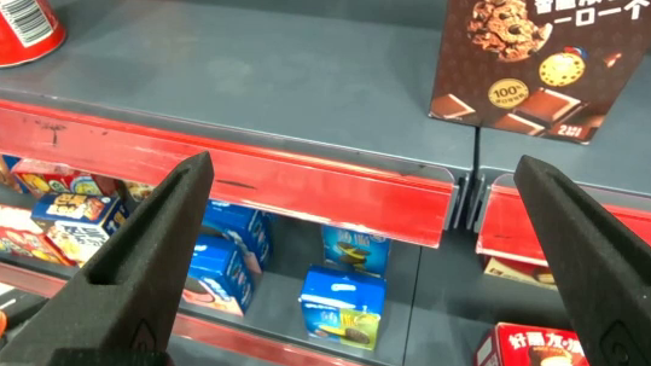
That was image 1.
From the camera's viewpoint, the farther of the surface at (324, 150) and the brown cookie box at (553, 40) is the surface at (324, 150).
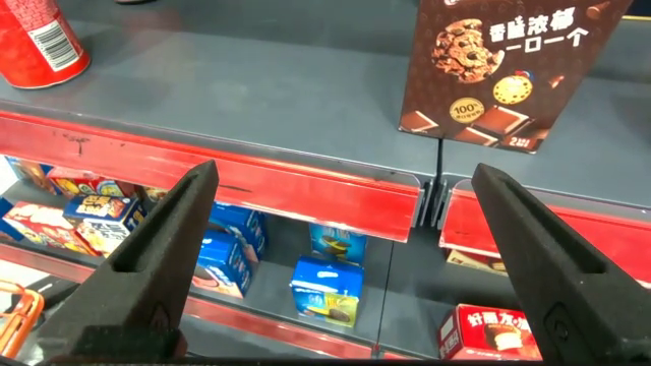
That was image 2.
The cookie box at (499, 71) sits 7.1 inches from the camera.
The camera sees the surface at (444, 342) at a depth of 19.9 inches.
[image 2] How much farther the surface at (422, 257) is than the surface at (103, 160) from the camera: 14.2 inches.
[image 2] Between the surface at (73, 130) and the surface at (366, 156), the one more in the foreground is the surface at (366, 156).
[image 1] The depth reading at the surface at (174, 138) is 9.8 inches.
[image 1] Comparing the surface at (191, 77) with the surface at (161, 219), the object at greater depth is the surface at (191, 77).
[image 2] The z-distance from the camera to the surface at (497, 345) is 16.9 inches.
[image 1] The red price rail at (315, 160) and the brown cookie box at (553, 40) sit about 5.2 inches from each other.
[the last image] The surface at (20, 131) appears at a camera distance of 10.8 inches.
